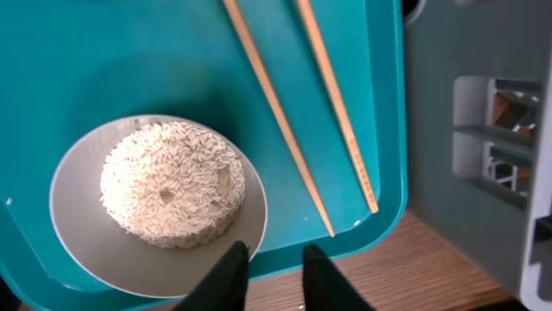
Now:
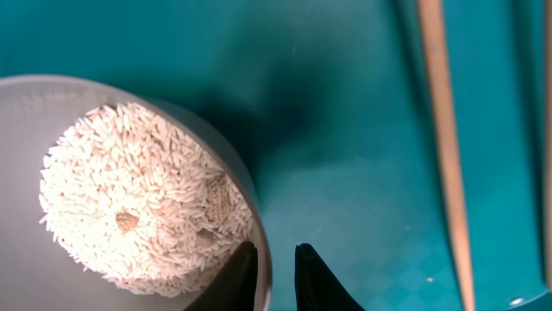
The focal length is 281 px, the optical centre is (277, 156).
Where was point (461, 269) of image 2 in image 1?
[319, 208]
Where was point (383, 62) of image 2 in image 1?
[249, 94]
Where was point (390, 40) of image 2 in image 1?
[250, 82]
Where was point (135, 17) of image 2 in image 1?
[93, 80]
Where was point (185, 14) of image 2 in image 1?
[126, 76]
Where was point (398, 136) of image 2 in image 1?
[266, 135]
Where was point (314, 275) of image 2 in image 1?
on the gripper
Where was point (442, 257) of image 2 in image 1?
[308, 203]
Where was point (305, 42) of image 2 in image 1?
[202, 87]
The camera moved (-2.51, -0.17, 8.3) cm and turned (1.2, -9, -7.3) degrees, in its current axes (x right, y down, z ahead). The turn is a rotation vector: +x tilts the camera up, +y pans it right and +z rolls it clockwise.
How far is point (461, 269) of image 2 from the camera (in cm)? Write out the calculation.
Match in image 1: (319, 208)
Lens distortion: small
Without the rotation = (319, 208) rotated by (-1.2, 9, 7.3) degrees = (358, 224)
Parallax in x = 358 − 461 = -103 px
Pixels from centre = 358 − 277 = 81 px
Depth = (focal length × move right − pixels from centre × move ahead) ÷ parallax = (281 × (-2.51) − 81 × 8.3) ÷ (-103) = (-705.31 − 672.3) ÷ (-103) = -1377.61 ÷ (-103) = 13.4 cm
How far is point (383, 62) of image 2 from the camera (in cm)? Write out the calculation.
Match in image 1: (249, 94)
Lens distortion: small
Without the rotation = (249, 94) rotated by (-1.2, 9, 7.3) degrees = (301, 100)
Parallax in x = 301 − 383 = -82 px
Pixels from centre = 301 − 277 = 24 px
Depth = (focal length × move right − pixels from centre × move ahead) ÷ parallax = (281 × (-2.51) − 24 × 8.3) ÷ (-82) = (-705.31 − 199.2) ÷ (-82) = -904.51 ÷ (-82) = 11.0 cm
